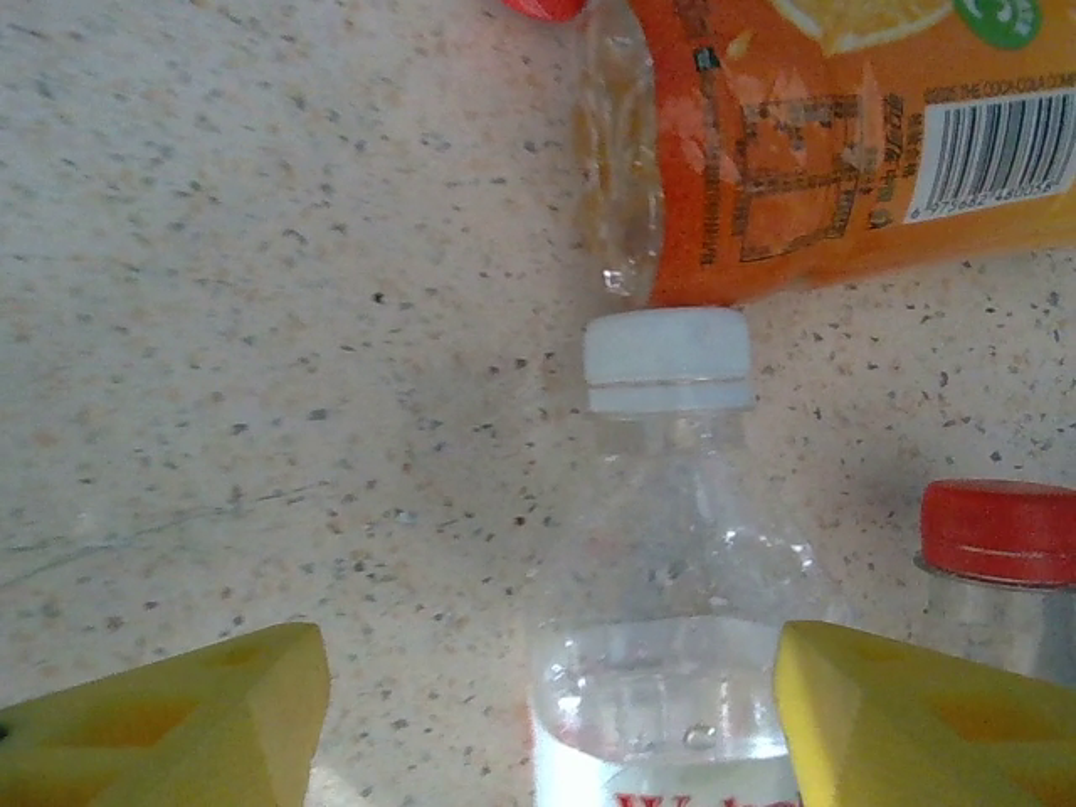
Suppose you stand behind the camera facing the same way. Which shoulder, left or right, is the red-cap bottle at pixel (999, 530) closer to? right
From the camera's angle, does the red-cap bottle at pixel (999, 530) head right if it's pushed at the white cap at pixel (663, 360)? no
